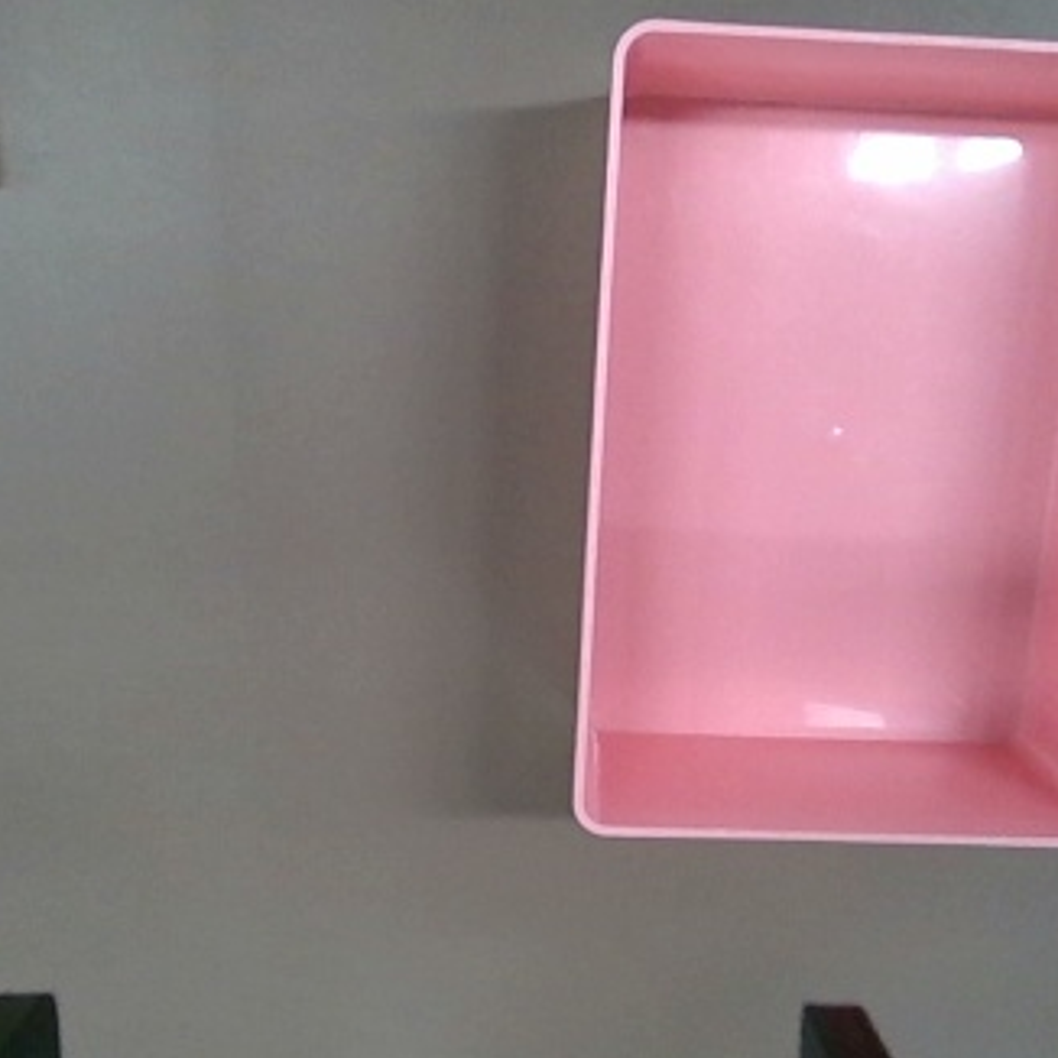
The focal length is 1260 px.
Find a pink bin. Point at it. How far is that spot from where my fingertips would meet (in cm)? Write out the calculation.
Where the fingertips would meet: at (441, 1027), depth ≈ 16.4 cm
Pink bin: at (916, 270), depth ≈ 58.1 cm
Forward = object depth - fingertip depth = 58.1 - 16.4 = 41.7 cm
Right of the fingertips ≈ 19.3 cm
Down from the fingertips ≈ -19.8 cm
Distance = √(forward² + right² + down²) = √(41.7² + 19.3² + (-19.8)²) = 50.0 cm
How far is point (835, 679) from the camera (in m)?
0.623
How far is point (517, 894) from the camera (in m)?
0.642
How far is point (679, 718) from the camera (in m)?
0.626
